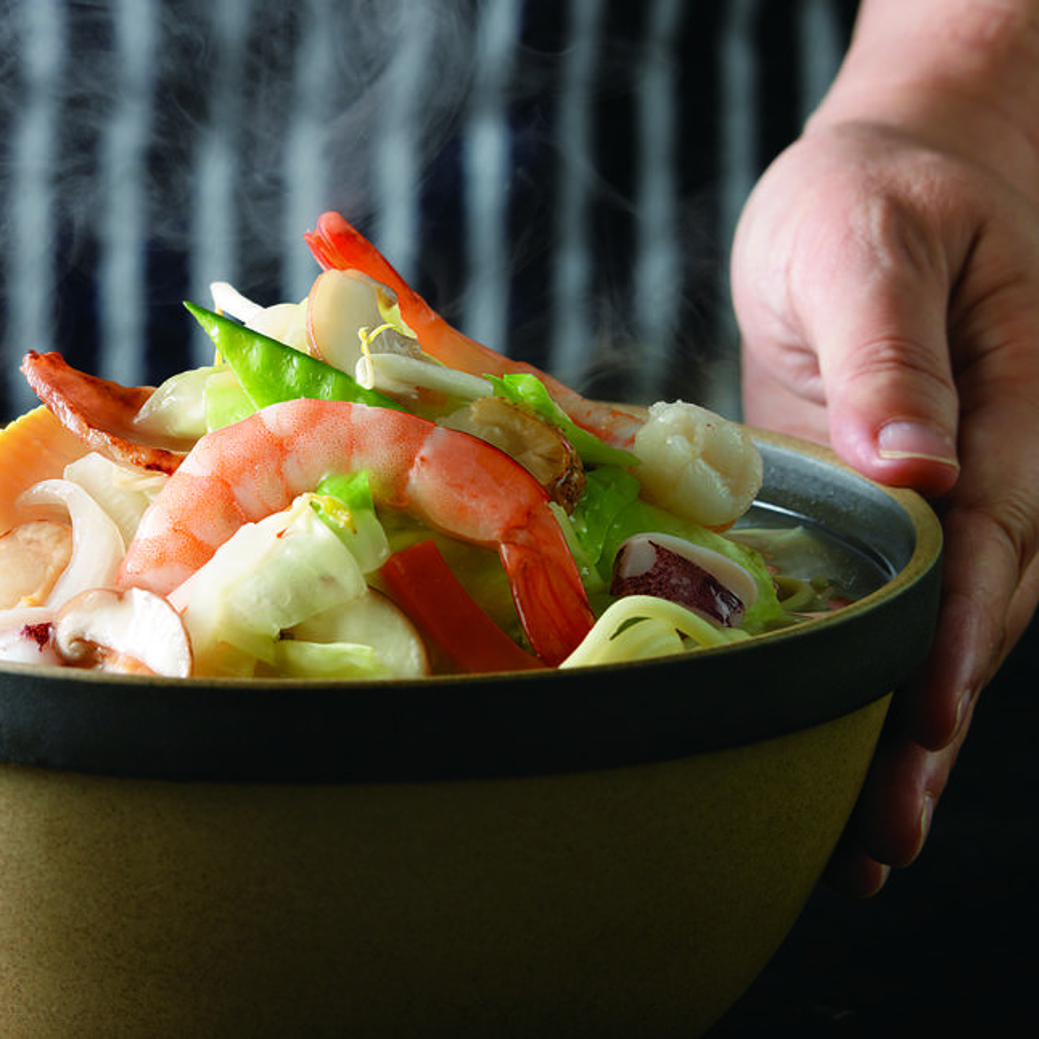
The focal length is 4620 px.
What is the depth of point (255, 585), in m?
0.77
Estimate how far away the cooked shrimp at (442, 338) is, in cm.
85.3
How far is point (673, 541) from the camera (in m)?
0.82
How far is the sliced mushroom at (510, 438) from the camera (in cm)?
80.9
